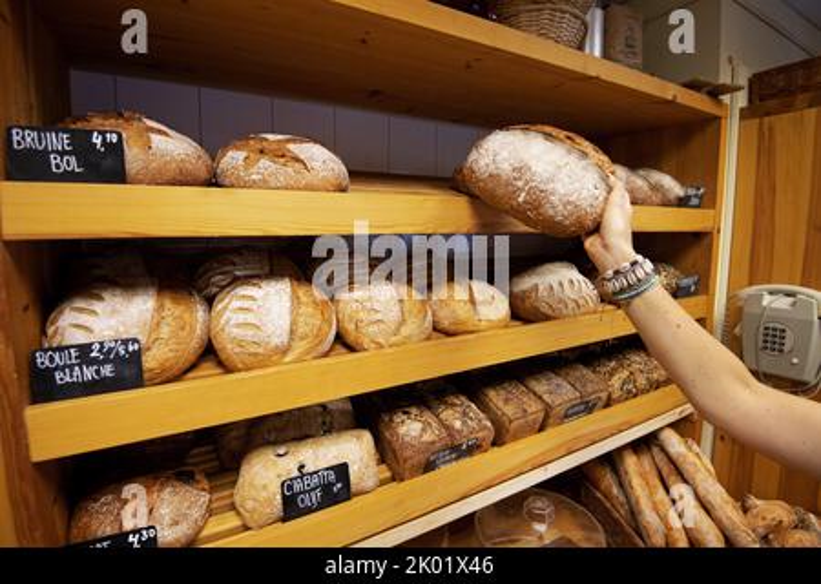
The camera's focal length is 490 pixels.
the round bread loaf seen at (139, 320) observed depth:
68 cm
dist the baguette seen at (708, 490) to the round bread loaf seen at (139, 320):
134 cm
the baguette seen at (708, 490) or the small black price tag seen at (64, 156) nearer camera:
the small black price tag
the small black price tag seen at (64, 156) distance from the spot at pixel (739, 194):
176 cm
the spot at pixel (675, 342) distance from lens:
71 cm
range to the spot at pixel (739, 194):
155 cm
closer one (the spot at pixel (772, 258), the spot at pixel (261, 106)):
the spot at pixel (261, 106)
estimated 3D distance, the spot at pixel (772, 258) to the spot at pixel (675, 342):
108 cm
